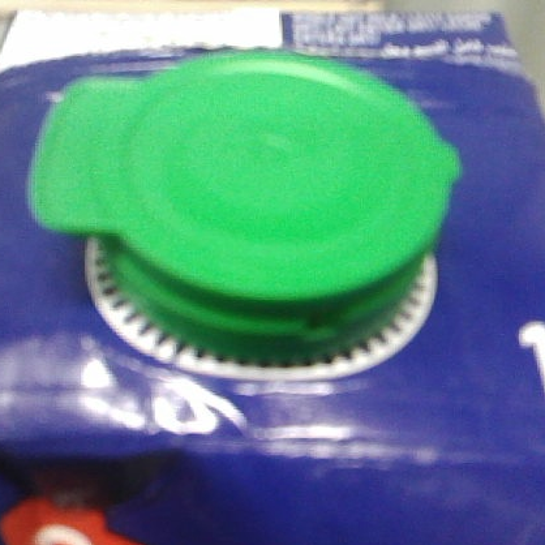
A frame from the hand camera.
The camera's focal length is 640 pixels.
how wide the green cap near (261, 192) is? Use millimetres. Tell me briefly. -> For the green cap near (261, 192), the width is 41 mm.
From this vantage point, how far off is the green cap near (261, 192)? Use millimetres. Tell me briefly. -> The camera is separated from the green cap near (261, 192) by 58 mm.
